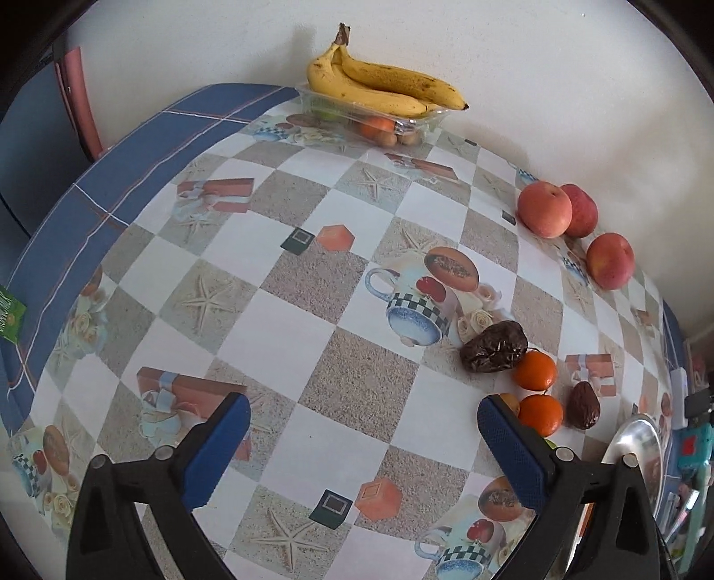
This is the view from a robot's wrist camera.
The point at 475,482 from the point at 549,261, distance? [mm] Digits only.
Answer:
252
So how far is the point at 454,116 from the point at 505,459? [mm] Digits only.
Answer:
463
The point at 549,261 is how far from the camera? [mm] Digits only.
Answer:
264
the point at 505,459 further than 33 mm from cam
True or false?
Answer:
True.
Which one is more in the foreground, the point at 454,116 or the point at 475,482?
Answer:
point at 475,482
